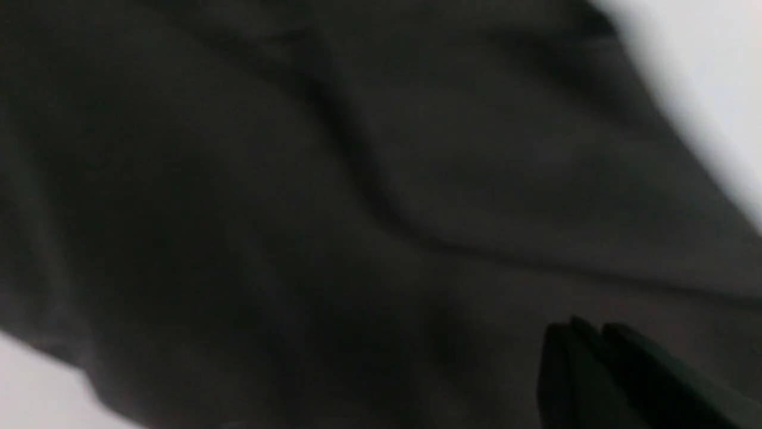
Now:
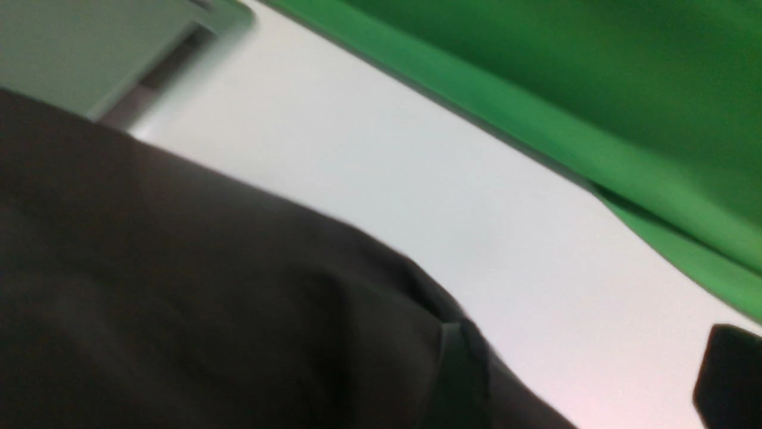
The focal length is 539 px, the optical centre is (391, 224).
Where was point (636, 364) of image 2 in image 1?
out of view
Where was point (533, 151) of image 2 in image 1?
out of view
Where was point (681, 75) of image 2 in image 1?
out of view
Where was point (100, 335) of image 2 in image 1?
out of view
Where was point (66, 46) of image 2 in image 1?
out of view
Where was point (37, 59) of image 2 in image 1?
out of view
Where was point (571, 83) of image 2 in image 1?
out of view
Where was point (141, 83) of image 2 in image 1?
out of view
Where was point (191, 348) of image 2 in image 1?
out of view
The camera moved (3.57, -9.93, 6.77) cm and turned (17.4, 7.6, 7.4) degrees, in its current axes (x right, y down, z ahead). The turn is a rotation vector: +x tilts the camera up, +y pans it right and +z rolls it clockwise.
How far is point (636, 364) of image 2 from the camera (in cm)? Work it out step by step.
Match in image 1: out of view, so can't triangulate
Depth by eye ~ 21.0 cm
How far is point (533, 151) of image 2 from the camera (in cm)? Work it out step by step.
Match in image 1: out of view, so can't triangulate
Depth by eye ~ 24.3 cm
